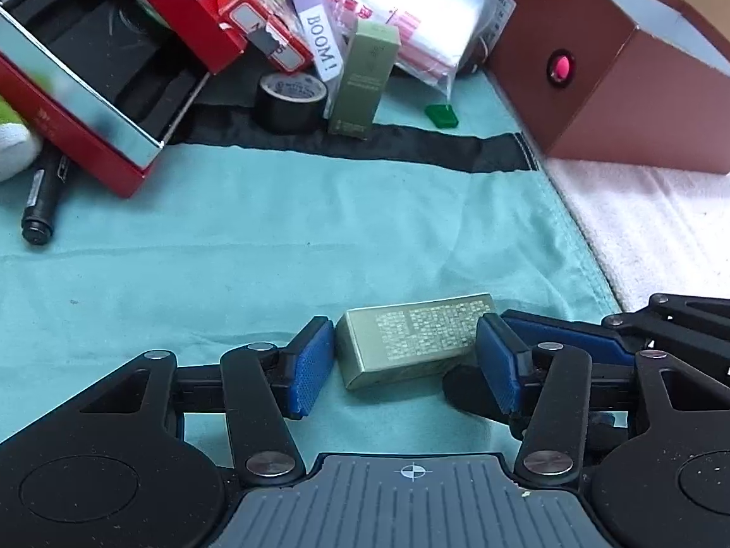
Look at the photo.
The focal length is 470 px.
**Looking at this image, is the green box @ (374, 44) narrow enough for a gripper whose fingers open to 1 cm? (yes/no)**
no

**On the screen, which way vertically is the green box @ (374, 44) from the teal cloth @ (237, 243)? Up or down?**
up

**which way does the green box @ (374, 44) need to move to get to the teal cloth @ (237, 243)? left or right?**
left

